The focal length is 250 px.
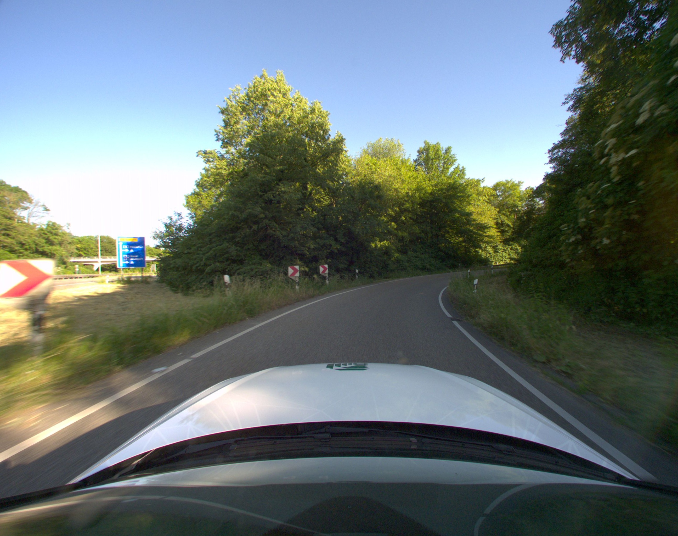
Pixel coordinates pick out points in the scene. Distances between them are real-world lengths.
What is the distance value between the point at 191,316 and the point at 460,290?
9.01 metres

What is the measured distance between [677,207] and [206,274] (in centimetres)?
2107

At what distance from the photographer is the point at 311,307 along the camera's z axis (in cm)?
877

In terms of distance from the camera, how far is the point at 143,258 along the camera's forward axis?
31.7 meters

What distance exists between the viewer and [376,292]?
14.0 metres

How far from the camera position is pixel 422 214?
133ft

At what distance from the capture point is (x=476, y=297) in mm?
7085

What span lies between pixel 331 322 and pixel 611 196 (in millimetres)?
7722

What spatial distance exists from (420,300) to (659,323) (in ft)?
22.4

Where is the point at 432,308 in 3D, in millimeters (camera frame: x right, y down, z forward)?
(3275, 1534, 9363)

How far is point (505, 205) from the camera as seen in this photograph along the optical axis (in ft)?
215

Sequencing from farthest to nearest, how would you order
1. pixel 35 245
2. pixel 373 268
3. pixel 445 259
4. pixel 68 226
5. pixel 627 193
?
pixel 68 226 > pixel 35 245 > pixel 445 259 > pixel 373 268 > pixel 627 193

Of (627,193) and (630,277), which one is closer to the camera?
(627,193)

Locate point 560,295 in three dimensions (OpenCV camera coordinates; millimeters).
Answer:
(8308, 1097, 9721)

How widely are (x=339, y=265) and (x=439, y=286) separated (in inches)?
299

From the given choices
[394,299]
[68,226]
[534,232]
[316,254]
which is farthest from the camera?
[68,226]

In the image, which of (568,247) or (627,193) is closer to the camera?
(627,193)

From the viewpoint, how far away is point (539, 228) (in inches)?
464

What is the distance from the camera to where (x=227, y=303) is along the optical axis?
6606 millimetres

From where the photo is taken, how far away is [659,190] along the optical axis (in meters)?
5.68

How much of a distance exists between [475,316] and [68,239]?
115 m

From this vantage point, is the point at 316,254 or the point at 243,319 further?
the point at 316,254

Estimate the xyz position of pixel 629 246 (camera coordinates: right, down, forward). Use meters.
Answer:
(7.41, -0.52, 6.58)
